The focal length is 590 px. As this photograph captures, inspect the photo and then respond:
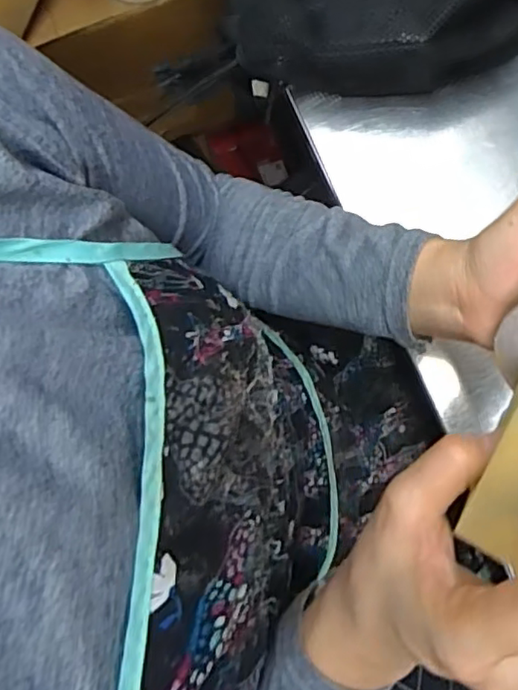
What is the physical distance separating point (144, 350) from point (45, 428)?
1.71 inches

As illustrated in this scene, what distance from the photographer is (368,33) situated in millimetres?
364

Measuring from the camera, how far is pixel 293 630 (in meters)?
0.305

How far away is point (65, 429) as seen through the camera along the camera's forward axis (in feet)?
0.673

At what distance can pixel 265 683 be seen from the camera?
30.4 centimetres

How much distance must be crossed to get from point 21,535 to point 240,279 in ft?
0.691

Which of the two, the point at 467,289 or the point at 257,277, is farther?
the point at 257,277

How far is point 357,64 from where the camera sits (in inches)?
15.16

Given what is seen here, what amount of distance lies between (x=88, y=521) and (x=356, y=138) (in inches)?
20.19

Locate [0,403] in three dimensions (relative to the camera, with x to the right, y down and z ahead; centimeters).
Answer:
(-6.8, 1.1, 19.3)

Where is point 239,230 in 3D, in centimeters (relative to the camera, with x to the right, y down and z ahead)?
(-0.9, -7.4, 36.5)

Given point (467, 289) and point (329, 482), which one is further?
point (329, 482)

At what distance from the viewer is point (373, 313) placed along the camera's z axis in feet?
1.031

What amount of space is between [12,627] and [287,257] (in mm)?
207

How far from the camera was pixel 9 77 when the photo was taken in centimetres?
21.0

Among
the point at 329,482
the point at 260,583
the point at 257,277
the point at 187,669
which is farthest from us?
the point at 329,482

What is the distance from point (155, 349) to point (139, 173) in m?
0.094

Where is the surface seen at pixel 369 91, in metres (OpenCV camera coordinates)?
(0.087, -0.205, 0.433)

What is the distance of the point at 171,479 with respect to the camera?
24.4cm

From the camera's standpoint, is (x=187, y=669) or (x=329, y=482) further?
(x=329, y=482)

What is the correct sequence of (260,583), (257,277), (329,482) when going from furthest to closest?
(329,482) → (257,277) → (260,583)

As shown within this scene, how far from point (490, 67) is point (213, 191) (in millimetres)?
252

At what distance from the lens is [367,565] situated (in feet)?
0.840
